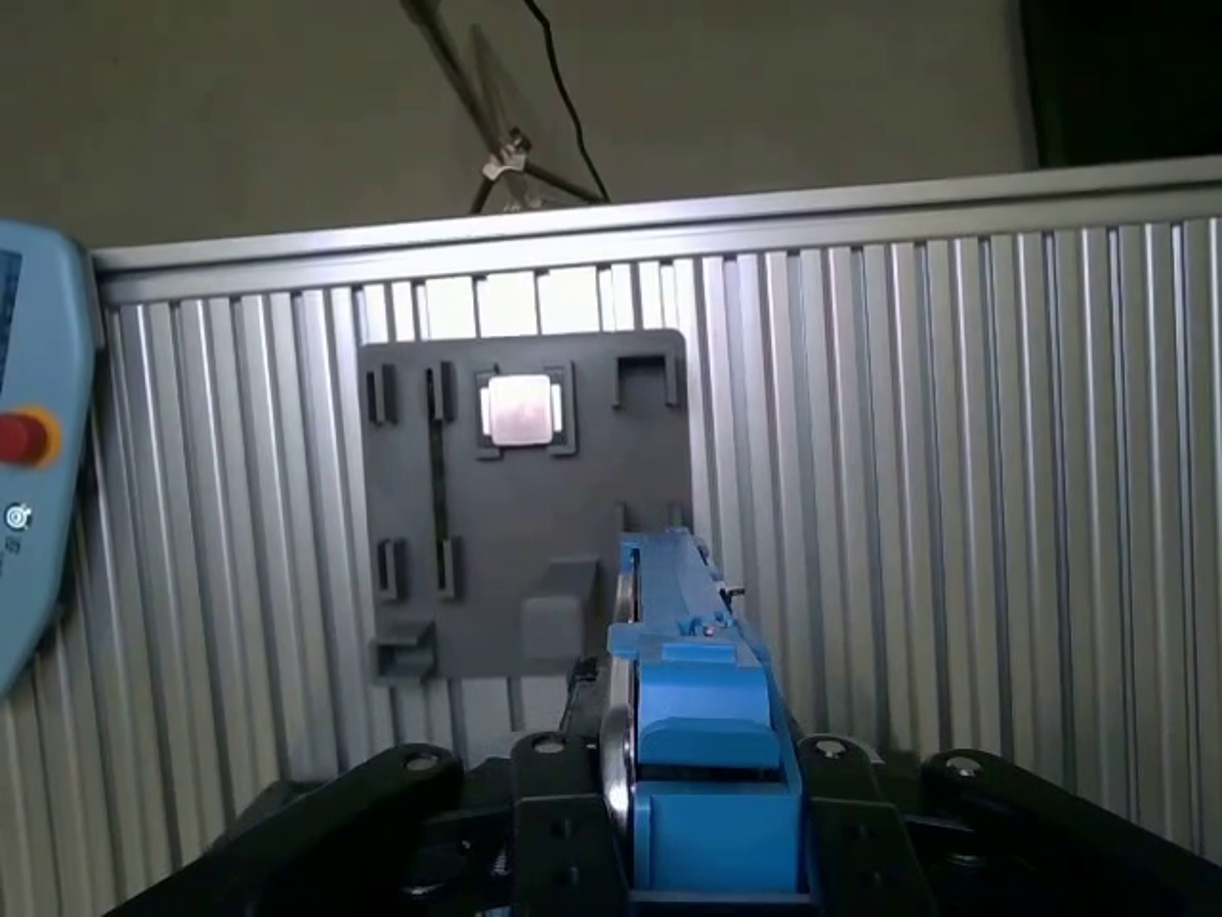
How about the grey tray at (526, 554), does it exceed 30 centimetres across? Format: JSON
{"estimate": false}

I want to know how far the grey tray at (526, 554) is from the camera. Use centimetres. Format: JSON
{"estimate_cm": 47.6}

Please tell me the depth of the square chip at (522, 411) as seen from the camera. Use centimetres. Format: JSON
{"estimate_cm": 45.6}

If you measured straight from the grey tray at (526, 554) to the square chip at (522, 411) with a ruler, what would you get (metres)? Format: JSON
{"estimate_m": 0.092}

